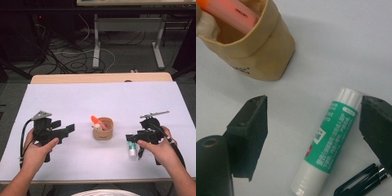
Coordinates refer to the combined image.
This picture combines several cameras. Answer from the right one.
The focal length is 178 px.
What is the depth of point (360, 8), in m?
0.201
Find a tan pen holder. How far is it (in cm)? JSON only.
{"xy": [255, 49], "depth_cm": 14.9}
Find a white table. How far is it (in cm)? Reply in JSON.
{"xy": [389, 49], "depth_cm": 17.6}
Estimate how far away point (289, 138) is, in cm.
18.0
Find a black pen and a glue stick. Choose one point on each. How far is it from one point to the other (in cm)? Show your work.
Black pen: pixel (362, 184), depth ≈ 14.0 cm
Glue stick: pixel (327, 146), depth ≈ 14.1 cm
Gap in the image plane ≈ 4.0 cm
Depth gap = 14.1 - 14.0 = 0.1 cm
Distance = √(gap in the image plane² + depth gap²) = √(4.0² + 0.1²) = 4.0 cm
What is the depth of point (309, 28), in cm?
21.4
